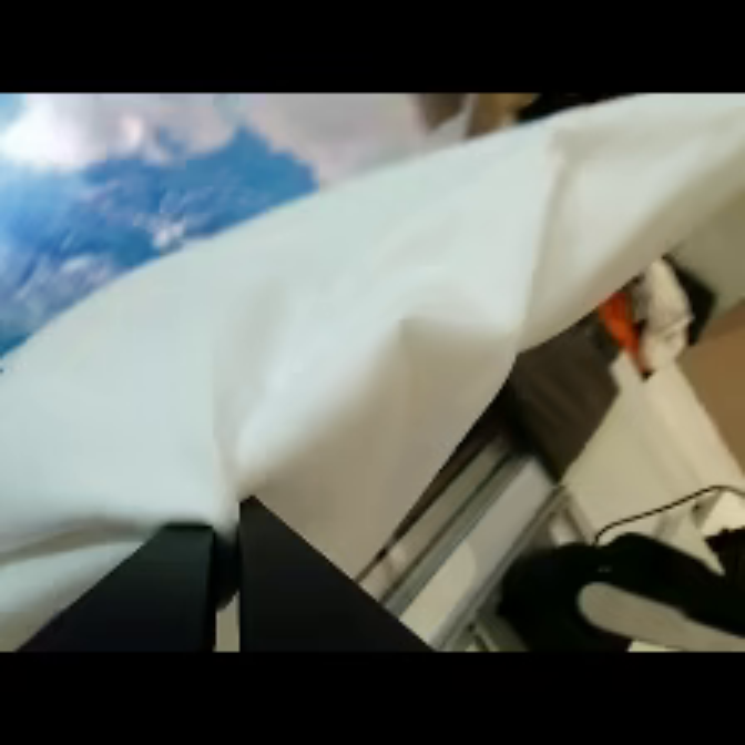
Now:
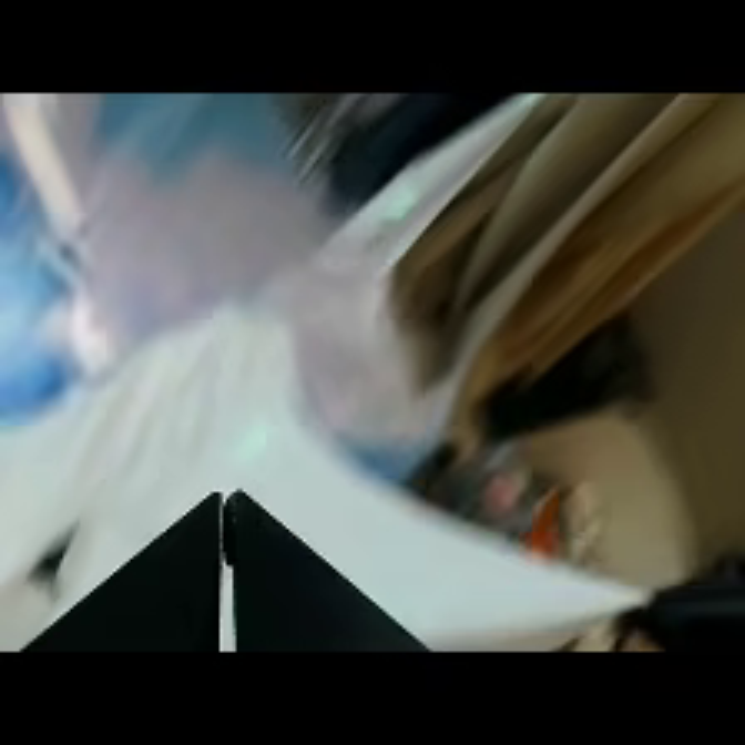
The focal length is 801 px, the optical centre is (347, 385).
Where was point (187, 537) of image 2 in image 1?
on the gripper
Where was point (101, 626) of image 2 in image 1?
on the gripper
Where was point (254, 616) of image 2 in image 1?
on the gripper
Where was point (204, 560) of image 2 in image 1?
on the gripper
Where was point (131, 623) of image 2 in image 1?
on the gripper
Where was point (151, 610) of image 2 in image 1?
on the gripper
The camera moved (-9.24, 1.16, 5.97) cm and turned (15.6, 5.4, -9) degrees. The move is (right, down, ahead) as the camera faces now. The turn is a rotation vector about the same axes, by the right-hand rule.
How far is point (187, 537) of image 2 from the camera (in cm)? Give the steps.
In image 1: it moves with the camera, so can't triangulate
Depth ≈ 13.5 cm
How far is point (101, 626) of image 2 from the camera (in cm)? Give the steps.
In image 1: it moves with the camera, so can't triangulate
Depth ≈ 10.3 cm
